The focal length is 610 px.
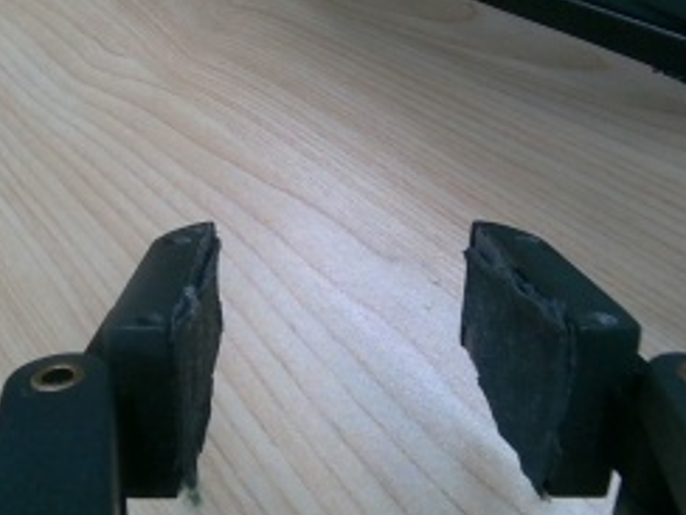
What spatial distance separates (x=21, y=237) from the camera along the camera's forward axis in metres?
0.208

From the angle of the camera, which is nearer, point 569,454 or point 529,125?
point 569,454

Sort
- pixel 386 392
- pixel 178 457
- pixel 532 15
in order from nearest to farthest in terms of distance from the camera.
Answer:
1. pixel 178 457
2. pixel 386 392
3. pixel 532 15

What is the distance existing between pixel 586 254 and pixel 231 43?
0.157m

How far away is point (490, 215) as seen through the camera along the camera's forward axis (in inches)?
6.98

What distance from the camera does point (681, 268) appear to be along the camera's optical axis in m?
0.159

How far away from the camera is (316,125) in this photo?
20.8 cm

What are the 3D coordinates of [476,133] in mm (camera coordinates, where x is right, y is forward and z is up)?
(41, 193, 39)

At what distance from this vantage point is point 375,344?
163 mm

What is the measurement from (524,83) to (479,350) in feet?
0.420

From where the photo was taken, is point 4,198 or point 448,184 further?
point 4,198

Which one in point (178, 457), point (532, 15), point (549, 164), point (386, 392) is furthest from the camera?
point (532, 15)

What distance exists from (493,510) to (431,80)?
13.6cm

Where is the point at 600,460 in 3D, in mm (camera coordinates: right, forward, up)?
(32, 79, -25)

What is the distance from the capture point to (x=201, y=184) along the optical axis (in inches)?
8.06

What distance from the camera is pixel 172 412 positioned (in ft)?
0.233

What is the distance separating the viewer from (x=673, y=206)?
16.8 centimetres

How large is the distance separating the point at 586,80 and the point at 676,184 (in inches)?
1.80

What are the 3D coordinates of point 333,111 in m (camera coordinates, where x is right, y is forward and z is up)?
(-0.004, 0.211, 0.051)

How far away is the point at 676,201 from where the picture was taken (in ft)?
0.554

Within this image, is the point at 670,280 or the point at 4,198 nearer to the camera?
the point at 670,280

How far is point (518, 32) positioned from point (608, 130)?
5.2cm
